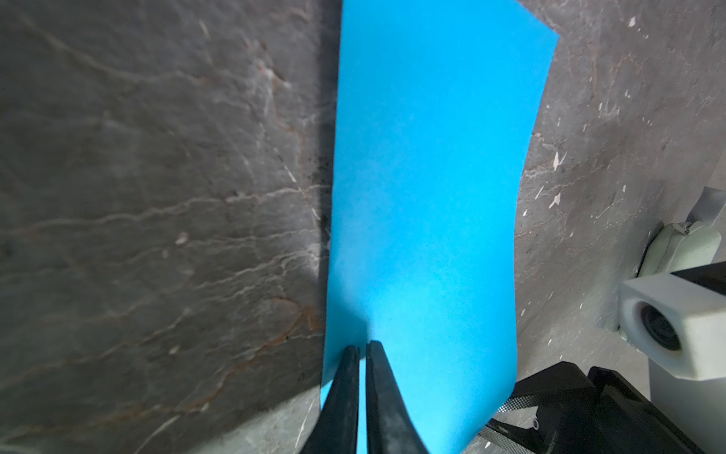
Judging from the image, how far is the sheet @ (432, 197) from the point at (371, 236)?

I get 1.1 in.

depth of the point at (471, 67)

The depth is 3.3 in.

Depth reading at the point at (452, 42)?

I'd estimate 3.0 in.

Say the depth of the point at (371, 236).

The camera is 3.3 in from the point at (371, 236).

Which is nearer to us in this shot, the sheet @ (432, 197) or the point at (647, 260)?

Looks like the sheet @ (432, 197).

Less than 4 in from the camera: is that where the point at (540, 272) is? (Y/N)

N

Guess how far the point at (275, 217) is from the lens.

I'd estimate 2.6 in.

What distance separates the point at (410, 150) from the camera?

The point at (410, 150) sits about 3.2 in away.

